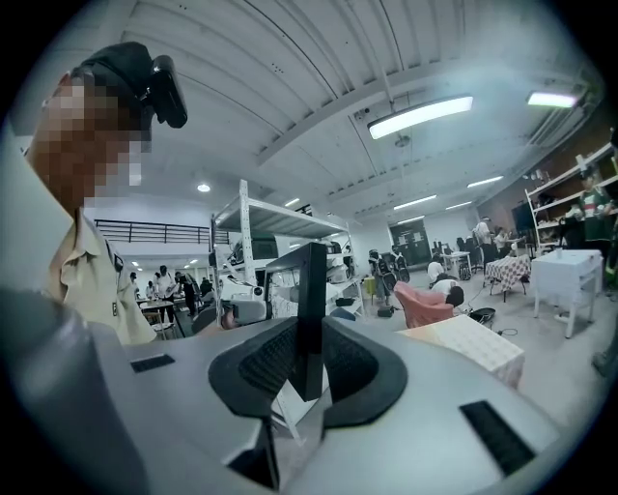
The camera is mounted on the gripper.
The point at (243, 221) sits 0.9 metres from the camera.
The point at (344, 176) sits 2.6 metres from the camera.
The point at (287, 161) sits 2.0 metres from the camera.
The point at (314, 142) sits 1.7 metres from the camera.
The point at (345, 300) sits 2.3 metres from the camera.
